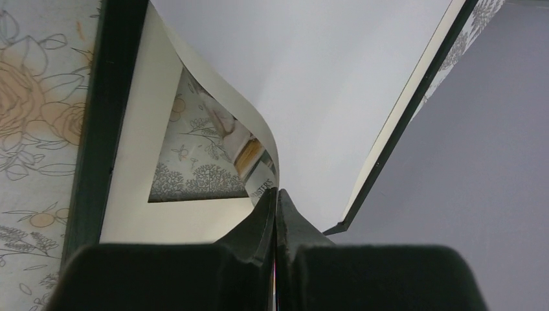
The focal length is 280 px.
(1) How distant is the point at <129, 162> from pixel <234, 187>? Give it in inches.
Solution: 3.7
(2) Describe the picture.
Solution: A dark gripper holds the edge of a curling white sheet over a dark-edged frame with a cream border, lying on a floral-patterned surface.
(3) What's the length of the vector from pixel <140, 162> to pixel <141, 23>? Give it in inches.
Solution: 3.4
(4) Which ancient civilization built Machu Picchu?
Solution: The Inca
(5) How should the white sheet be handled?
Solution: Grip it lightly by the edge and move it slowly so it doesn't crease or tear.
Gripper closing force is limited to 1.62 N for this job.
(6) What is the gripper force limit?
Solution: 1.62 N
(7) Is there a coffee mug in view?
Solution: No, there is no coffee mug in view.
(8) Which is further into the scene, the point at <129, 162> or pixel <141, 23>?
Solution: point at <129, 162>
